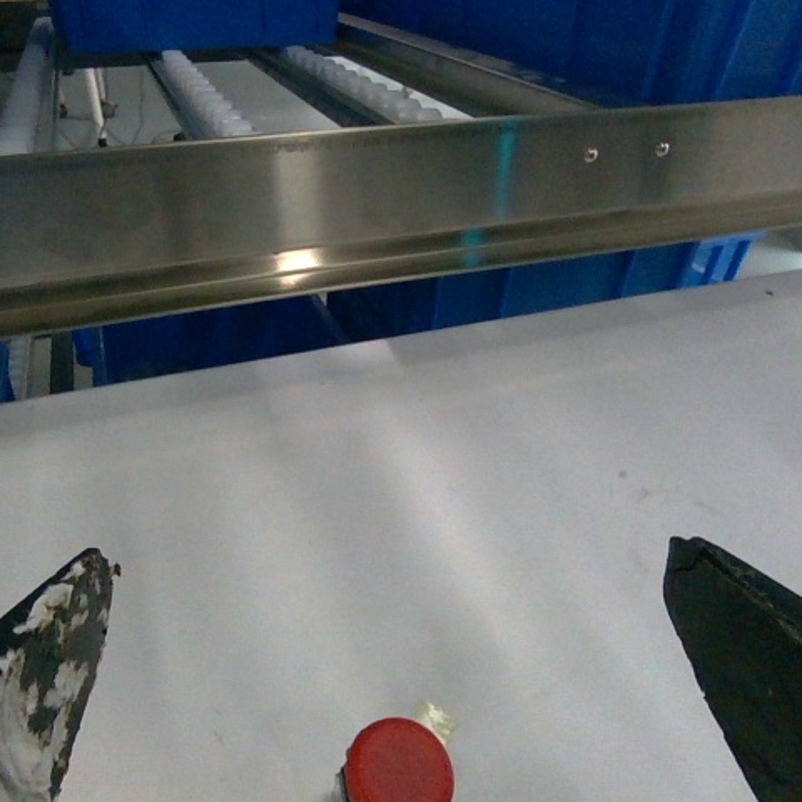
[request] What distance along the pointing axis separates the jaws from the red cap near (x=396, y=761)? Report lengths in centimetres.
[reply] 6.2 cm
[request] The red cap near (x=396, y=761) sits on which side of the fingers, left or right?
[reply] right
